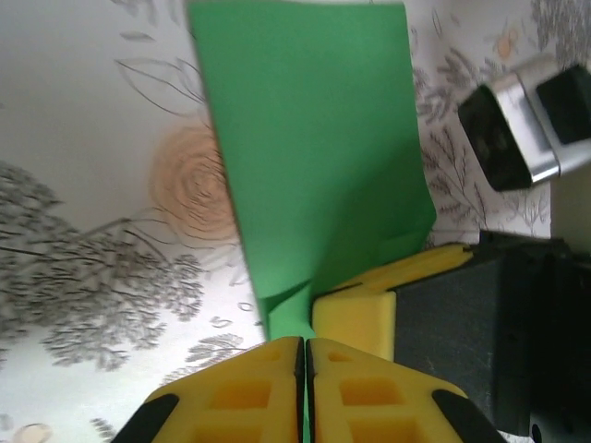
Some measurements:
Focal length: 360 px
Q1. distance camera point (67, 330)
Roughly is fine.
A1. ~11 cm

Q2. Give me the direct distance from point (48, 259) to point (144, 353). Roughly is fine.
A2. ~4 cm

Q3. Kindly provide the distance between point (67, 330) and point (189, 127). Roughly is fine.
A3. ~7 cm

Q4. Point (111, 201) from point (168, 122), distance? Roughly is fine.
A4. ~3 cm

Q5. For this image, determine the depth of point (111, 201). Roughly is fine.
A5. ~11 cm

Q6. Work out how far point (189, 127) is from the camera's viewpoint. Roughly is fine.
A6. ~12 cm

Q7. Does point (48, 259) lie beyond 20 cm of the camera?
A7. no

